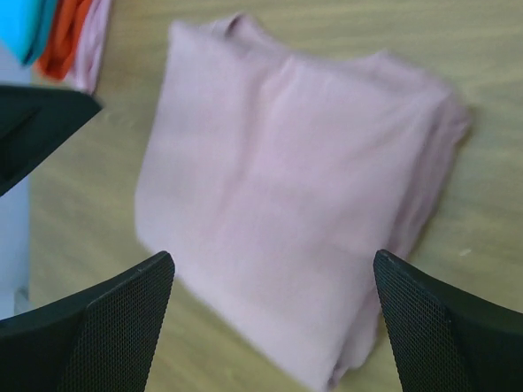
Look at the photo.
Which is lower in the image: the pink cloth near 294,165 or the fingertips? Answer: the fingertips
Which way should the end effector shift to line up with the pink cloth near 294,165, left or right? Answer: right
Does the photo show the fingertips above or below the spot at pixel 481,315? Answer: above
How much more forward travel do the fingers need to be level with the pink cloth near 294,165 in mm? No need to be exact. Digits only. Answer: 109
